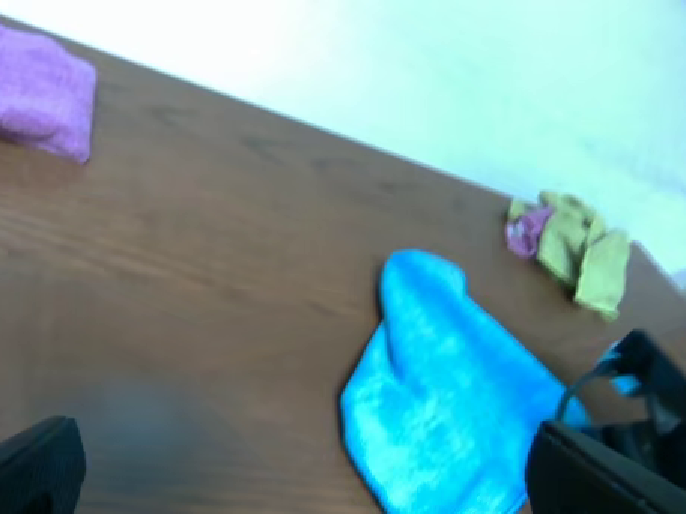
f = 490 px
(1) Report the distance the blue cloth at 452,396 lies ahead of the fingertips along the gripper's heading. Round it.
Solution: Along the gripper's pointing direction, the blue cloth at 452,396 lies ahead of the fingertips by 25 centimeters.
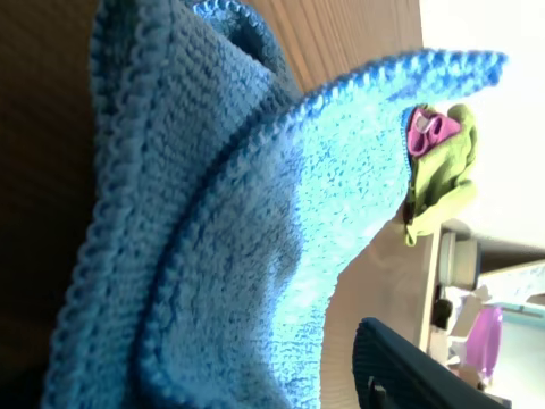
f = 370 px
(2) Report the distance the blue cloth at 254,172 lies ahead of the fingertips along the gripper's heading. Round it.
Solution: Along the gripper's pointing direction, the blue cloth at 254,172 lies ahead of the fingertips by 1 centimeter.
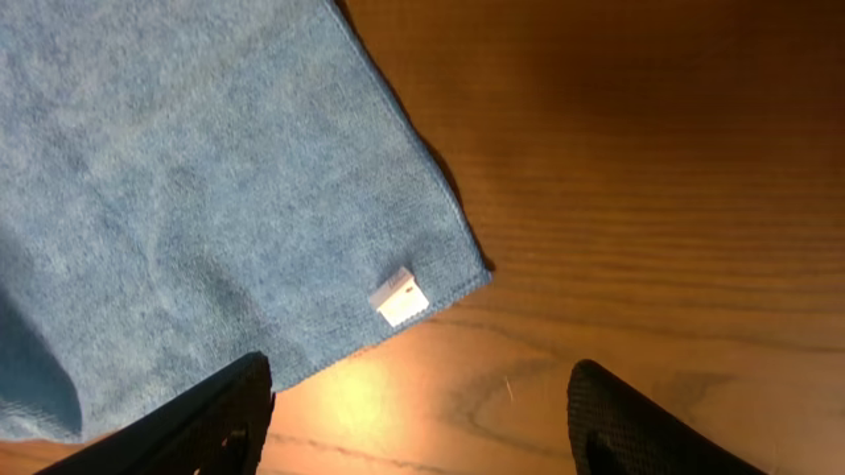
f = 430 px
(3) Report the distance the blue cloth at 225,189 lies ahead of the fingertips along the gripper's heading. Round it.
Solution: Along the gripper's pointing direction, the blue cloth at 225,189 lies ahead of the fingertips by 12 centimeters.
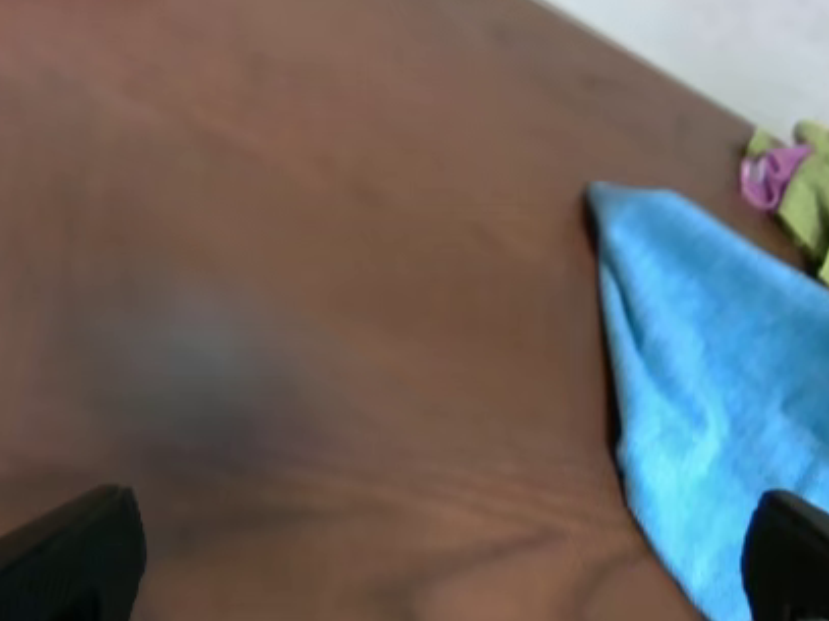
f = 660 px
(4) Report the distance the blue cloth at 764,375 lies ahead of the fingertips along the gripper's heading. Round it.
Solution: Along the gripper's pointing direction, the blue cloth at 764,375 lies ahead of the fingertips by 29 centimeters.
